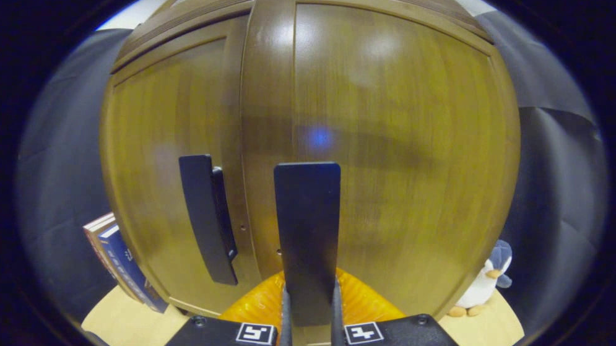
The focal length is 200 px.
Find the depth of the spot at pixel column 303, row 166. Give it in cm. The spot at pixel column 303, row 166 sits about 9.8 cm away.
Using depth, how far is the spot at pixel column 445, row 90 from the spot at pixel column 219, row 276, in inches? The distance is about 11.8 in.
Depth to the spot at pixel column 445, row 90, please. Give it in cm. The spot at pixel column 445, row 90 sits about 13.8 cm away.
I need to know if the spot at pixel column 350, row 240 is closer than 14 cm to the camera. No
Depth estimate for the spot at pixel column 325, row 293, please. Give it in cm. I'd say 10.7 cm.
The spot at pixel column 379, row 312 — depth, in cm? 7.3 cm from the camera.
